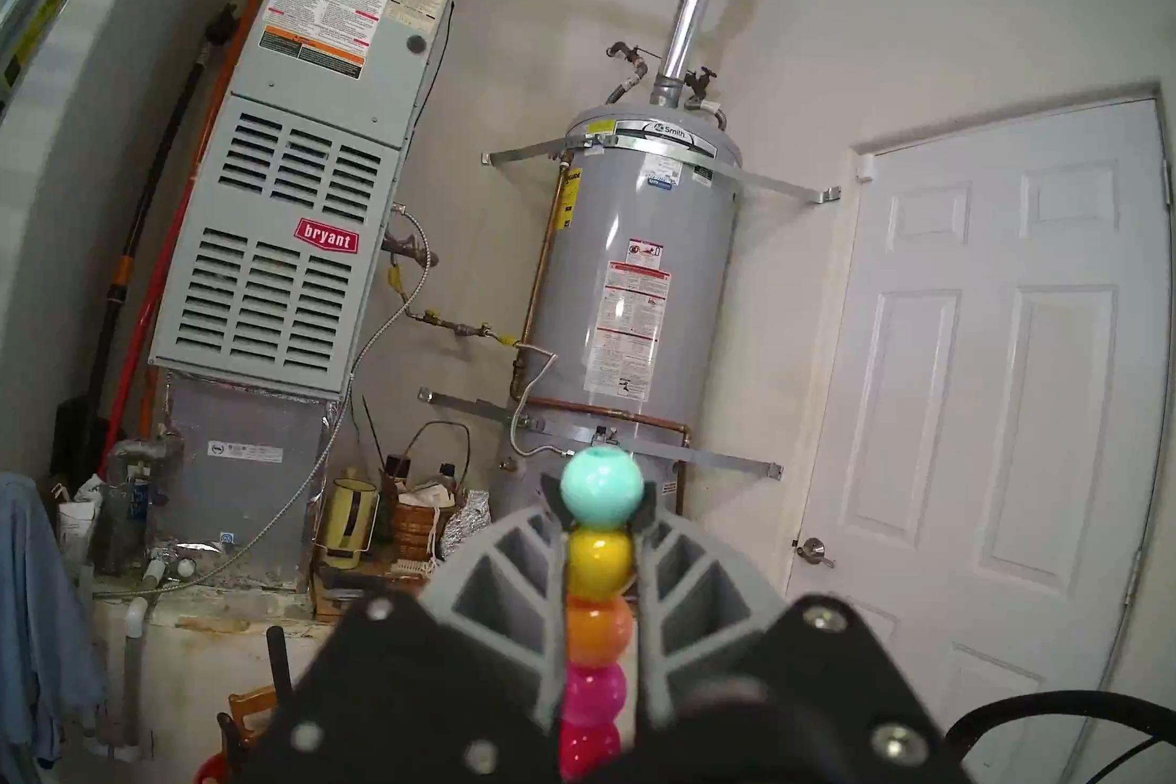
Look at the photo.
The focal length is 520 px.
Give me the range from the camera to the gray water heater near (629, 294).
roughly 147.7 cm
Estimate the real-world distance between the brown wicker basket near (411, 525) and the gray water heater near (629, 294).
roughly 86.9 cm
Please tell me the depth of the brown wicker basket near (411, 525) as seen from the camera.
roughly 133.1 cm
